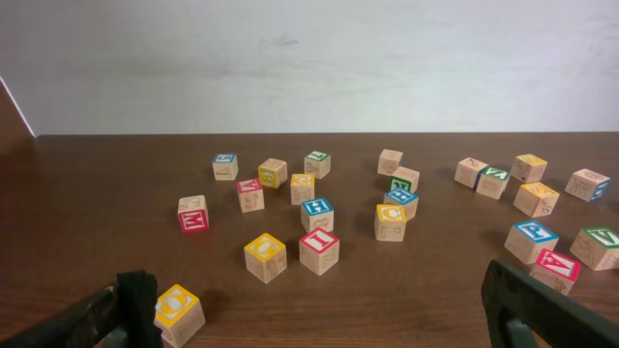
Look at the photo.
[INFO] viewer distance to the surface at (258,245): 12.3 inches.
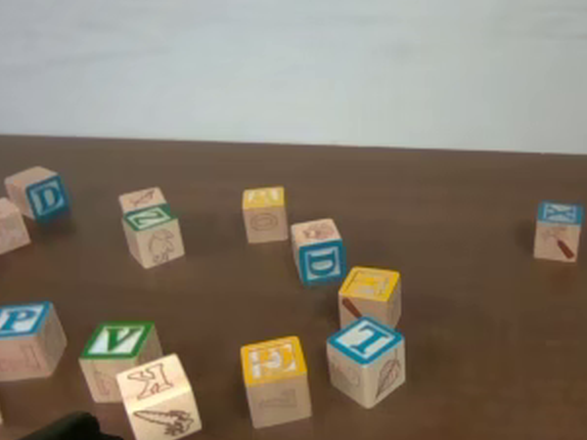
[INFO] viewer distance to the surface at (247,198): 19.6 inches.
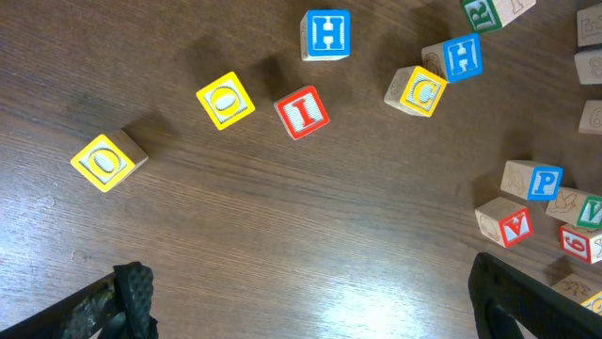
[INFO] viewer distance to the surface at (542,78): 11.0 inches.
